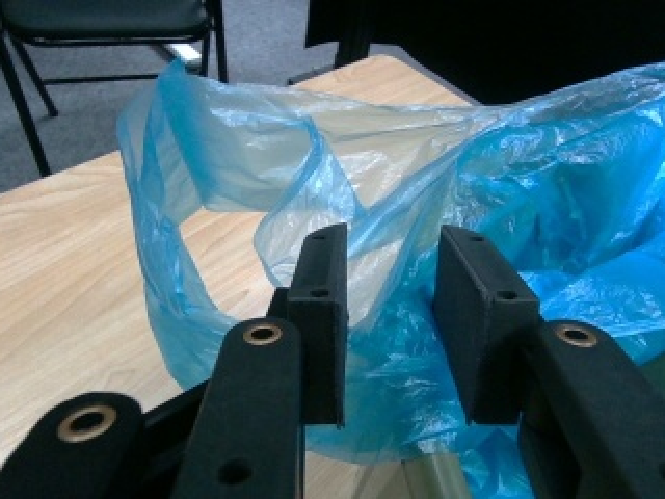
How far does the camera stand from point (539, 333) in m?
0.07

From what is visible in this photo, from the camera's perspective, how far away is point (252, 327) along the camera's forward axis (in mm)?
73

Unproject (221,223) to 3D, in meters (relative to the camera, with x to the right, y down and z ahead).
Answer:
(-0.091, -0.021, 0.375)

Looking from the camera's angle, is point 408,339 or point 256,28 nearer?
point 408,339

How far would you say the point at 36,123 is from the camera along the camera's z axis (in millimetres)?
1298

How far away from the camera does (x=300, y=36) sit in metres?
1.86

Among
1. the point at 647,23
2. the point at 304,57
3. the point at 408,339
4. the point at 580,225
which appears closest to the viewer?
the point at 408,339

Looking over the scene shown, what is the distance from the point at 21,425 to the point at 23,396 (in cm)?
1.7

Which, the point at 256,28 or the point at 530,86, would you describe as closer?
the point at 530,86

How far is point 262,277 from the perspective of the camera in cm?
34.8

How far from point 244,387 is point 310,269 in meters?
0.03

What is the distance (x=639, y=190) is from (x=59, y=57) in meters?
1.78

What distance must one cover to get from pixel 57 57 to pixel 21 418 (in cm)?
159.5

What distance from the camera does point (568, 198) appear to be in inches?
5.66

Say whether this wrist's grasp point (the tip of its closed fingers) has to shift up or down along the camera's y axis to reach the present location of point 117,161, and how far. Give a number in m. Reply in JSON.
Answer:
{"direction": "up", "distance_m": 0.085}

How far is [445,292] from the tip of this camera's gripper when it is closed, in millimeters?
20

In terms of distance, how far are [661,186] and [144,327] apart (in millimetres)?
296

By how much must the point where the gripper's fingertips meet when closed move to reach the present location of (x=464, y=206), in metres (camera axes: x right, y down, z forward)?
(0.027, -0.021, 0.027)

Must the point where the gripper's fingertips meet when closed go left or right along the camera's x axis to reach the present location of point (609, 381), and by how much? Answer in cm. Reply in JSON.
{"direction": "right", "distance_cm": 2.3}

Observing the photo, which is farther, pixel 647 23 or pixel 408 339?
pixel 647 23

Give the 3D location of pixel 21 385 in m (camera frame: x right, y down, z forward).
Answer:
(-0.183, 0.081, 0.272)

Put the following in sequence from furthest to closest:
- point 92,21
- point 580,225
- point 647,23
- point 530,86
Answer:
point 530,86, point 647,23, point 92,21, point 580,225

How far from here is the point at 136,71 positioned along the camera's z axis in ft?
4.95

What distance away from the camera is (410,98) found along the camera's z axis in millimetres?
544

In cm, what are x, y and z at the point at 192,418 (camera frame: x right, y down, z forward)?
(-2.1, 2.5, 6.8)

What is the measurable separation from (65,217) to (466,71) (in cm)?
130.4

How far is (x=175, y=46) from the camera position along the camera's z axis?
5.123ft
